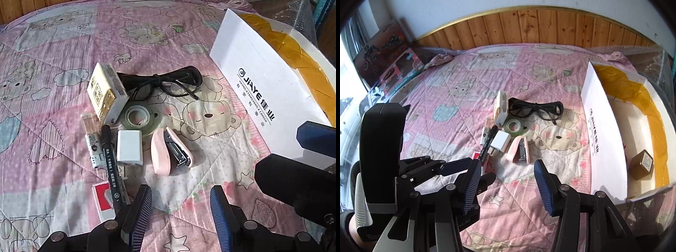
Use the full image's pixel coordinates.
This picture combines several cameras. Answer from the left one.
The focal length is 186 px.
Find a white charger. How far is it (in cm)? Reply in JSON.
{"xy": [129, 148], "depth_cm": 21.2}
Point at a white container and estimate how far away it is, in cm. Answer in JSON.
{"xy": [270, 105], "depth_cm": 25.0}
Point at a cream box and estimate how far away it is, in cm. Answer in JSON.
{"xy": [107, 95], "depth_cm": 20.9}
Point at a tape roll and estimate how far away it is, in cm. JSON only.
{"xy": [139, 116], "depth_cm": 25.5}
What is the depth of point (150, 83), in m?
0.272
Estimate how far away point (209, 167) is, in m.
0.240
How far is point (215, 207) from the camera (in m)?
0.104
